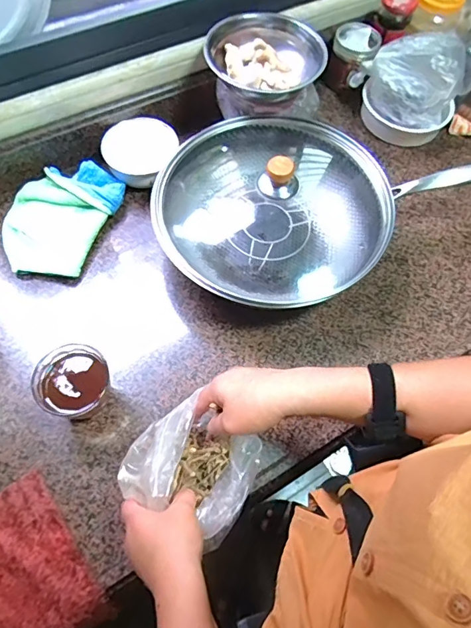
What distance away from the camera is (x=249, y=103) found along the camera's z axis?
0.712m

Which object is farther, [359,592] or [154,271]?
[154,271]

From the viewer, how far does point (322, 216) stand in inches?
28.51

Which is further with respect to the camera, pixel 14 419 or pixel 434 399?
pixel 14 419

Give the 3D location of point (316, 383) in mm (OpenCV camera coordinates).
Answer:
(78, 67, 432)

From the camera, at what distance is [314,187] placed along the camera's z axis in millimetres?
732

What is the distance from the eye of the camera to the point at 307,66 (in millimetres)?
728

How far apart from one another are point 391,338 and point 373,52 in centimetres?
55.2

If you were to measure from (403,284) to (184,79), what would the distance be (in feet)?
1.660

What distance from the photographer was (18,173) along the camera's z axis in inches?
28.72

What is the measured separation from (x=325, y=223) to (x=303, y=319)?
16.6cm

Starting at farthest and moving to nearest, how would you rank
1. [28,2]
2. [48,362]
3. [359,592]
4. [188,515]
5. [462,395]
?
[28,2] > [48,362] > [188,515] > [462,395] > [359,592]

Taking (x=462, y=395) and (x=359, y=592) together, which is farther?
(x=462, y=395)

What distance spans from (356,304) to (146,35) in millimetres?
578

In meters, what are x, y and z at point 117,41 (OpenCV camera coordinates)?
(-0.200, -0.462, 0.762)

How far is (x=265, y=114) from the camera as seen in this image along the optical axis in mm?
705

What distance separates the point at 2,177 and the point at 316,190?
505 mm

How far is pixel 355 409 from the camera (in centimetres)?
42.1

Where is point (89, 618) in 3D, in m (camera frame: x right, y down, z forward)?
(-0.160, 0.332, 0.490)

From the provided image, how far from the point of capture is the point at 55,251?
26.56 inches

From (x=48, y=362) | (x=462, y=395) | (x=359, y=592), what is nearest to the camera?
(x=359, y=592)

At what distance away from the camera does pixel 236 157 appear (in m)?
0.759

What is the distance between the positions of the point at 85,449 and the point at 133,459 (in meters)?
0.089
